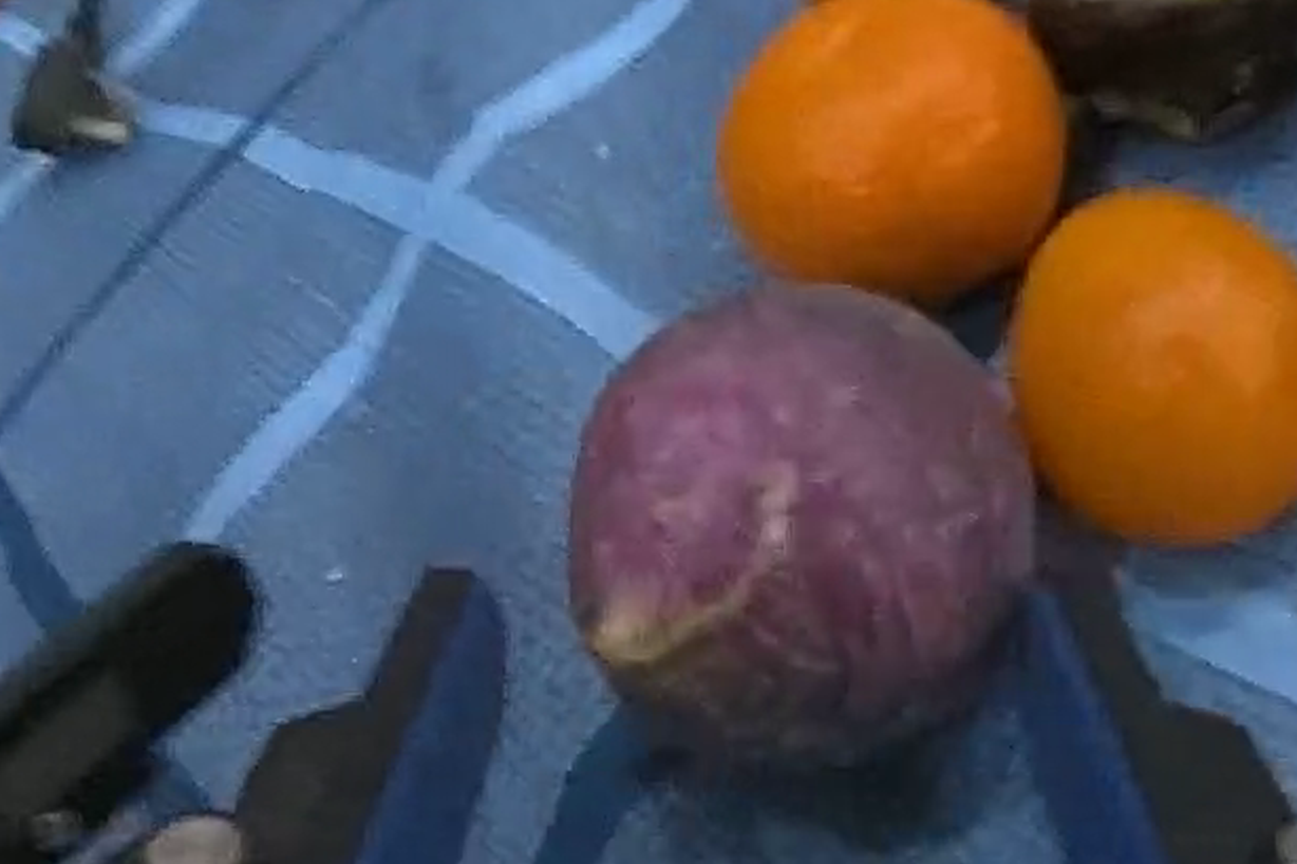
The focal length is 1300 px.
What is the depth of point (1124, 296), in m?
0.125
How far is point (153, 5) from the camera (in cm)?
38.2
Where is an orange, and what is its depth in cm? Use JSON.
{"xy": [1175, 366], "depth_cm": 12.0}
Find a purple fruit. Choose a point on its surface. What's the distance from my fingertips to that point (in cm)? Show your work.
Where the fingertips would meet: pixel (755, 635), depth: about 12.9 cm
Purple fruit: pixel (799, 524), depth: about 10.6 cm
Forward = object depth - fingertip depth = 10.6 - 12.9 = -2.3 cm
Right of the fingertips: about 0.3 cm
Down from the fingertips: about -1.6 cm
Straight-line distance = sqrt(forward^2 + right^2 + down^2) = sqrt((-2.3)^2 + 0.3^2 + (-1.6)^2) = 2.8 cm
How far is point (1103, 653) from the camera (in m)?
0.099
